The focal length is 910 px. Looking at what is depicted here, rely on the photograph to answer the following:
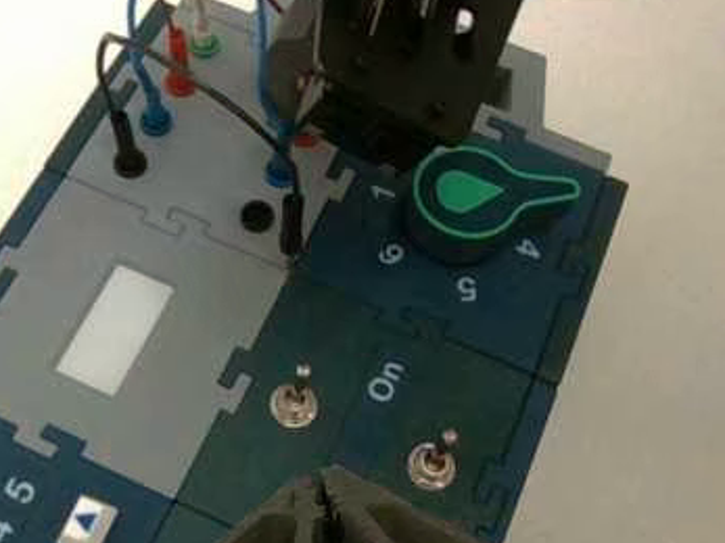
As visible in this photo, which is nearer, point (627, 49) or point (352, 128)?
point (352, 128)

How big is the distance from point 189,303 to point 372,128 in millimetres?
119

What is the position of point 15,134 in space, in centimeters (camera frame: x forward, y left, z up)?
(46.6, 18.2, 7.2)

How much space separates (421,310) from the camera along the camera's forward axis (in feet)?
1.156

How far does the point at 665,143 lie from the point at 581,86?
0.179ft

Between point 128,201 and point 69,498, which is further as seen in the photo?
point 128,201

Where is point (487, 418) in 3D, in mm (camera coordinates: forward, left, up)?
(335, -45, -55)

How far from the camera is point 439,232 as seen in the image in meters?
0.347

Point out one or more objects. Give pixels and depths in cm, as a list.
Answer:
- toggle switches [293, 399]: 32.7 cm

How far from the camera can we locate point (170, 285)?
0.344m

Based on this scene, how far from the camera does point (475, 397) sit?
338 millimetres

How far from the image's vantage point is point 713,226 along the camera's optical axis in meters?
0.496

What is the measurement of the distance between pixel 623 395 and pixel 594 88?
0.596ft

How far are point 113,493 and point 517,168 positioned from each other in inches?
8.21

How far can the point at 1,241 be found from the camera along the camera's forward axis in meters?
0.343

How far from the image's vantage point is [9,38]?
1.623 feet

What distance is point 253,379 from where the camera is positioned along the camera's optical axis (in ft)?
1.081

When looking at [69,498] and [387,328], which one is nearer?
[69,498]
